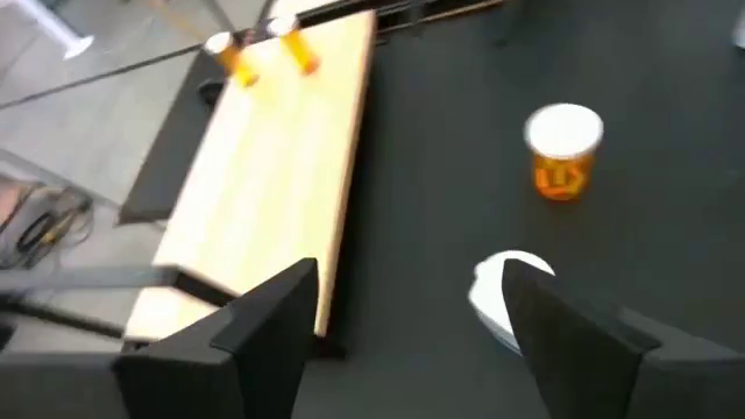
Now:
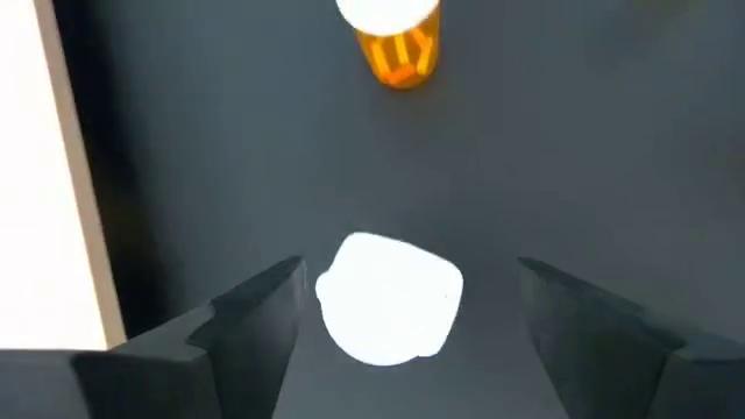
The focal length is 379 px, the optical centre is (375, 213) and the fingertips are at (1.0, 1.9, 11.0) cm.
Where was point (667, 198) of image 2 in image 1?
out of view
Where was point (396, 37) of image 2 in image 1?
[558, 168]
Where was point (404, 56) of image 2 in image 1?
[561, 181]
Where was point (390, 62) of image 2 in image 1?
[550, 182]
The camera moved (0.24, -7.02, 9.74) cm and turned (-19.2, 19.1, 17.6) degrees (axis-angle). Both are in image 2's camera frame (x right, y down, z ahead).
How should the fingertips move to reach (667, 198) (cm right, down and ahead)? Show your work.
In image 1: out of view, so can't triangulate
Depth ≈ 18.4 cm
Right of the camera ≈ 14.4 cm
Down from the camera ≈ -0.7 cm
Offset = (right, down, depth) − fingertips = (14.4, -0.7, 18.4) − (1.0, 1.9, 11.0) = (13.4, -2.6, 7.4) cm
Would closing now pinch that exact spot? no
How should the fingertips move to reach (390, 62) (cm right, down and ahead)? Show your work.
In image 1: (550, 182)
Lens distortion: small
Corrected for the turn = (550, 182) rotated by (19.2, -19.1, -17.6) degrees = (387, 20)
Parallax in y = 20 − 62 = -42 px
Pixels from centre = 20 − 213 = -193 px
Depth = (focal length × move down − pixels from centre × move ahead) ÷ parallax = (379 × (-7.02) − (-193) × 9.74) ÷ (-42) = (-2660.58 − (-1879.82)) ÷ (-42) = -780.76 ÷ (-42) = 18.6 cm
Right of the camera = (x − centre x) × depth ÷ focal length = (390 − 375) × 18.6 ÷ 379 = 0.7 cm
Down from the camera = (y − centre y) × depth ÷ focal length = (62 − 213) × 18.6 ÷ 379 = -7.4 cm
Offset = (right, down, depth) − fingertips = (0.7, -7.4, 18.6) − (1.0, 1.9, 11.0) = (-0.3, -9.3, 7.6) cm
Would closing now pinch that exact spot? no
